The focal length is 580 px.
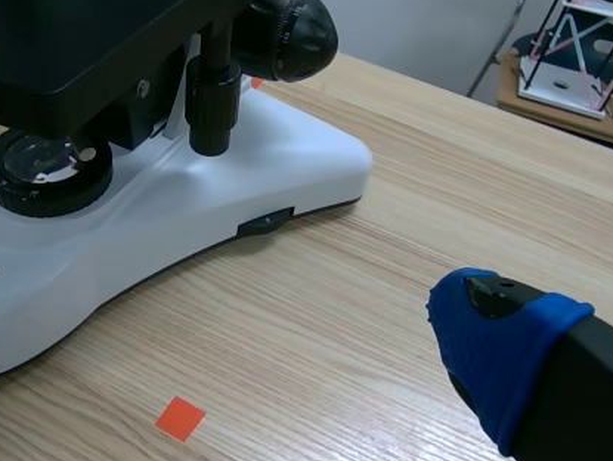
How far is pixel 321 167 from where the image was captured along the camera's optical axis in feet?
1.24

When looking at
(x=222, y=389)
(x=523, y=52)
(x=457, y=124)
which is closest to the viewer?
(x=222, y=389)

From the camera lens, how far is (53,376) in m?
0.29

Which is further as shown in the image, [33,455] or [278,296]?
[278,296]

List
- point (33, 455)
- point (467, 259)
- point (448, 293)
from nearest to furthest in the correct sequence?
point (448, 293), point (33, 455), point (467, 259)

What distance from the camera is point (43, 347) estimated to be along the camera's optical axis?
11.30 inches

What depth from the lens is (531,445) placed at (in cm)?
9.4

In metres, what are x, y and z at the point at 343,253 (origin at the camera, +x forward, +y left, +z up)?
(0.392, -0.024, -0.016)

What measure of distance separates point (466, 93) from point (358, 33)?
301mm

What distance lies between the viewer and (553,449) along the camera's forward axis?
3.49 inches

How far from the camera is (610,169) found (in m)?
0.50

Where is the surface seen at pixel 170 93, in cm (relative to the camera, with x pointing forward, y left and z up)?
(31.8, 7.5, 7.5)

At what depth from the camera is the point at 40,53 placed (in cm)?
17.9

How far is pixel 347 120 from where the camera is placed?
1.624ft

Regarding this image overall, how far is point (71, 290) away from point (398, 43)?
1.28m

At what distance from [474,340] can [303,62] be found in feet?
0.76

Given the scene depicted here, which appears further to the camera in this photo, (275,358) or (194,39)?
(275,358)

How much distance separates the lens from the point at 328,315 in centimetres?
35.4

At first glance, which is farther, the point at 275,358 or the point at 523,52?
the point at 523,52

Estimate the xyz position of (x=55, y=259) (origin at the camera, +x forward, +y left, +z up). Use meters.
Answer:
(0.272, 0.122, -0.014)

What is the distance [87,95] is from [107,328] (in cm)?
17.9

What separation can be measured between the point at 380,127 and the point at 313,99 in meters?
0.06

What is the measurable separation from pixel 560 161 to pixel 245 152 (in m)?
0.29
